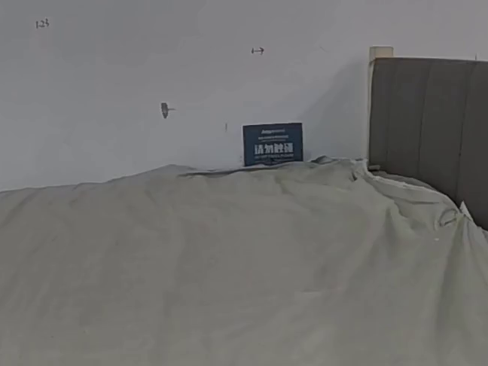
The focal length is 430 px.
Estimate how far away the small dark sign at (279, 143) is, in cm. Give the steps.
Actual span ~ 17.6 cm
Edges: (243, 145), (302, 142)
Span in pixels = sqrt((302 - 243)**2 + (145 - 142)**2) = 59 px
Depth = focal length * actual span / span in pixels = 430 * 17.6 / 59 = 128.3 cm
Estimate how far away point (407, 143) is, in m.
0.917
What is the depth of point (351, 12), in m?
1.151
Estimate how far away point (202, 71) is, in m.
1.157
